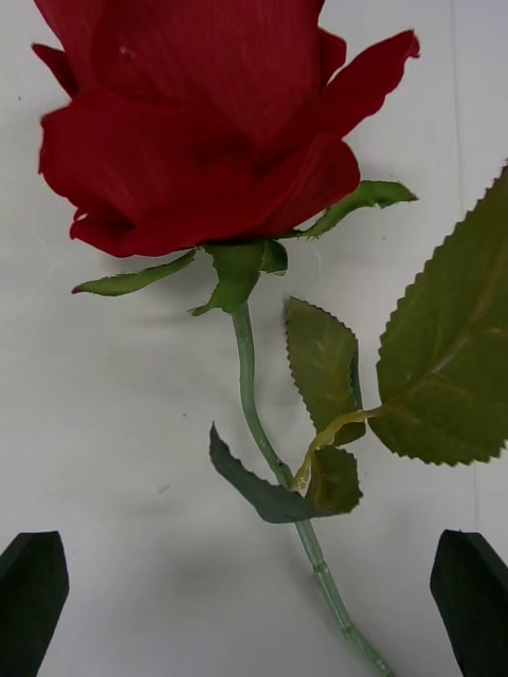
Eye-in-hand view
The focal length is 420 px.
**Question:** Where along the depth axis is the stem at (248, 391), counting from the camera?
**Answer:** 5.9 in.

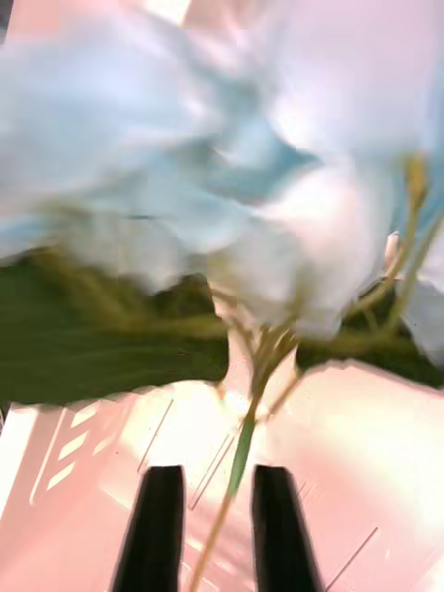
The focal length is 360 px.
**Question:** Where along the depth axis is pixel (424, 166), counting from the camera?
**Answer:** 7.1 in.

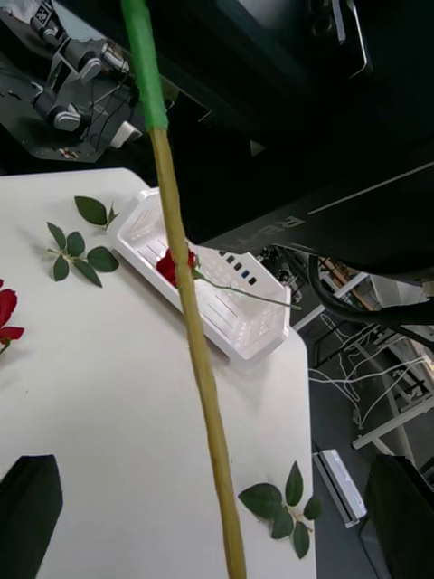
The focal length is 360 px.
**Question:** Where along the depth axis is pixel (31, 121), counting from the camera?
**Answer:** 83.0 in.

